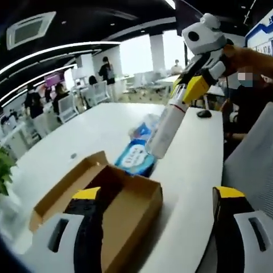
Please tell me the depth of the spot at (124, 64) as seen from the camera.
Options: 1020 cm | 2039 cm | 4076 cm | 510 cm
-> 510 cm
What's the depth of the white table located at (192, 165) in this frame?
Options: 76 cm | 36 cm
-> 36 cm
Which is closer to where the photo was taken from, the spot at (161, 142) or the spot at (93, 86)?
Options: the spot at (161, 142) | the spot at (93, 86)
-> the spot at (161, 142)
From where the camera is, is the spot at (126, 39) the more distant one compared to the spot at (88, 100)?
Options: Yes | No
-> Yes
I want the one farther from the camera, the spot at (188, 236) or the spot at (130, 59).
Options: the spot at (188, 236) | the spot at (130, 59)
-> the spot at (130, 59)
